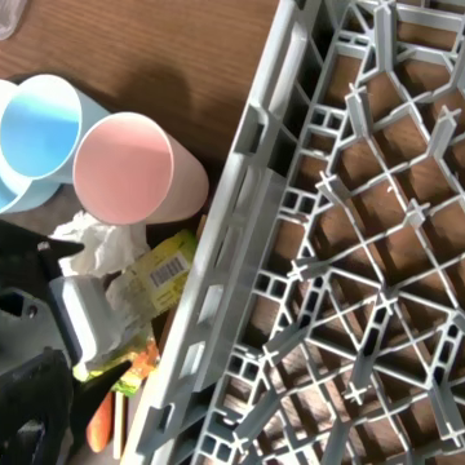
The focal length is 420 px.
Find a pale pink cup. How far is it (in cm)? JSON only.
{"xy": [140, 178], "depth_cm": 31.8}
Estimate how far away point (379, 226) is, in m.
0.314
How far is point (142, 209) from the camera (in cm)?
30.6
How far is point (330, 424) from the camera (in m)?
0.316
